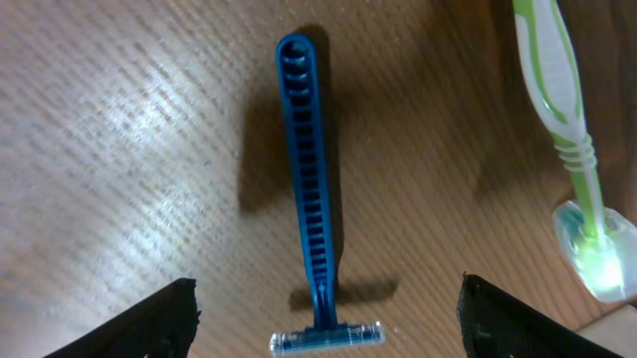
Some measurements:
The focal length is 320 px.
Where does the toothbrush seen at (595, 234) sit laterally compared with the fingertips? Right: 9.3cm
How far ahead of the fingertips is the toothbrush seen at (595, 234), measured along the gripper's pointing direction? About 1.7cm
